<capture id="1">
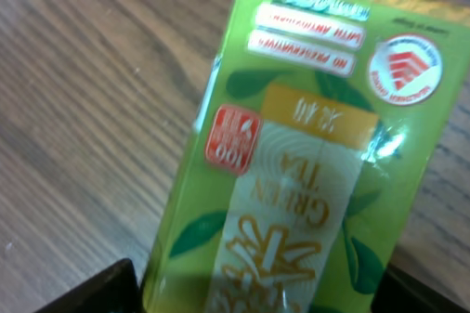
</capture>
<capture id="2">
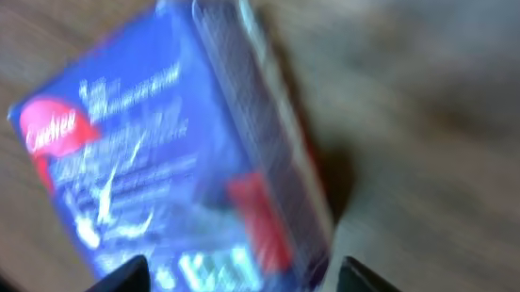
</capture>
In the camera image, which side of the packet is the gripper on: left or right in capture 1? left
